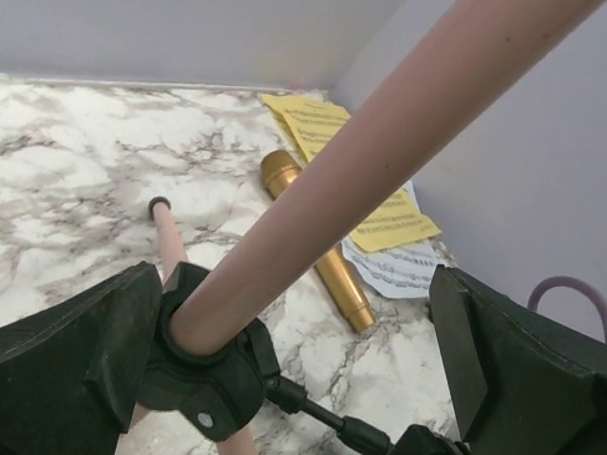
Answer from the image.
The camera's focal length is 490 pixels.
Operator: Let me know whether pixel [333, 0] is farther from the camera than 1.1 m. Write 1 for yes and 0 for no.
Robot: 0
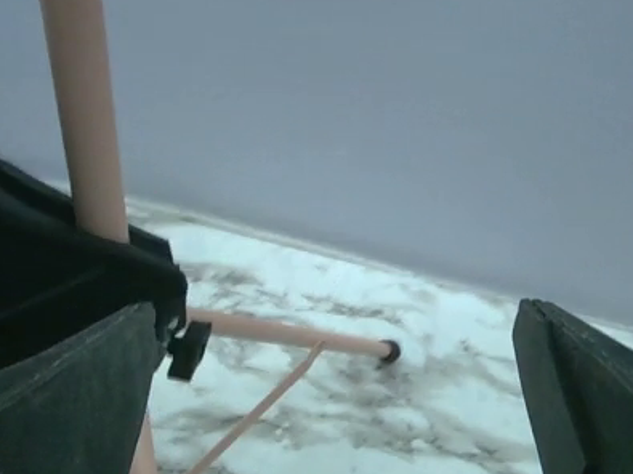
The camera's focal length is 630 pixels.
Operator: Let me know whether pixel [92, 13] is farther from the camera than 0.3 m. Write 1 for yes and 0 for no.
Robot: 0
